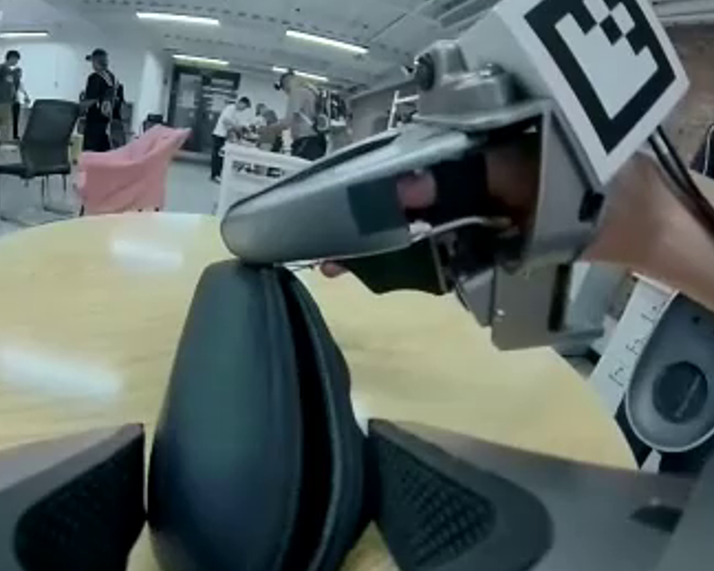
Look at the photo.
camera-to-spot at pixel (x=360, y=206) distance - 4.8 inches
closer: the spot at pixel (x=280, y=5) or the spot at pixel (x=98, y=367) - the spot at pixel (x=98, y=367)
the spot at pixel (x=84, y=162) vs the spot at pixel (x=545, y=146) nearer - the spot at pixel (x=545, y=146)
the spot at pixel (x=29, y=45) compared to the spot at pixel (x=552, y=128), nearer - the spot at pixel (x=552, y=128)
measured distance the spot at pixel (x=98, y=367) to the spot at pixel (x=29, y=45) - 274.6 inches
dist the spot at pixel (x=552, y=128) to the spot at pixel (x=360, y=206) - 2.8 inches
